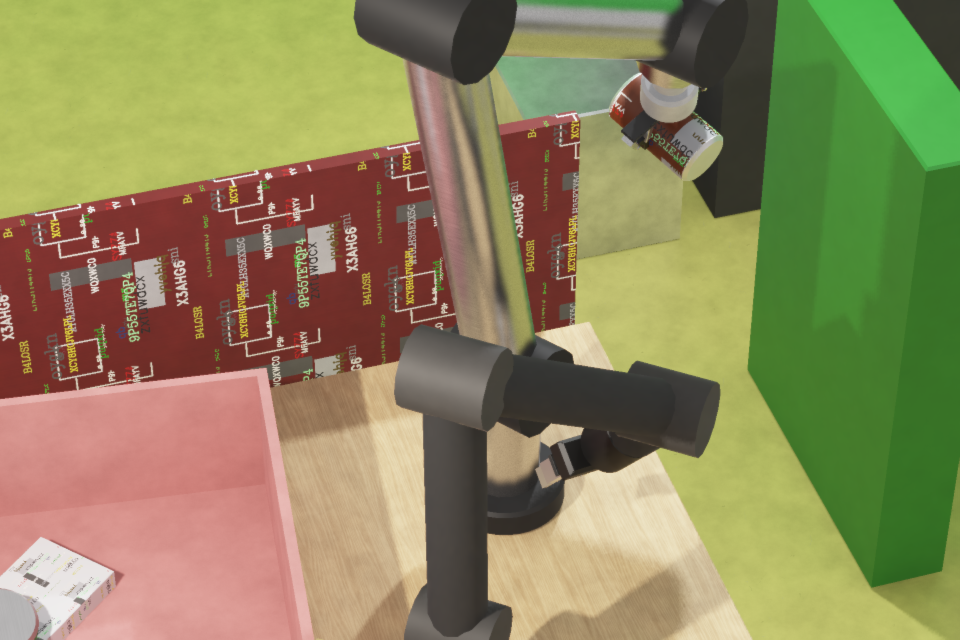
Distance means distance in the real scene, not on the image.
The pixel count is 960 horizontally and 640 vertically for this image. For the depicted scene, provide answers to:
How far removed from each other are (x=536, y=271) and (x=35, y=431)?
691 mm

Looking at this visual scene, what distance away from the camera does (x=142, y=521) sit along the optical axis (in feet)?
10.301

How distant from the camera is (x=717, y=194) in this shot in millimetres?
4994

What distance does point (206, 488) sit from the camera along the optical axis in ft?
10.409

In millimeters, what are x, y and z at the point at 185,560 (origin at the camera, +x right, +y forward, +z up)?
(-326, 3094, -266)

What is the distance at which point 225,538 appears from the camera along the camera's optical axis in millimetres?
3120

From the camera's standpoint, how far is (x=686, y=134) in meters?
3.100

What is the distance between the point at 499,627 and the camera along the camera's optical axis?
2.769 m

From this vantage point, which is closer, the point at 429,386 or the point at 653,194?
the point at 429,386

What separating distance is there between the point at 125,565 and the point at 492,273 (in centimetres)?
56.3

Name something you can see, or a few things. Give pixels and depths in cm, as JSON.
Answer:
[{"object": "can", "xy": [672, 139], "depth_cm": 310.3}]

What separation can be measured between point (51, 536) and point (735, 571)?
1540 mm

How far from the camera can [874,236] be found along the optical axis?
4.036 m

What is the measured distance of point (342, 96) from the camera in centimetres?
531.2

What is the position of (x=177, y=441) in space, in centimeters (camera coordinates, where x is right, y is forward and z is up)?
(-33.8, 311.7, -13.6)

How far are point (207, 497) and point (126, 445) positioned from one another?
12.1cm

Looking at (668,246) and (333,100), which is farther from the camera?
(333,100)

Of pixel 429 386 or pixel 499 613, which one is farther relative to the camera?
pixel 499 613
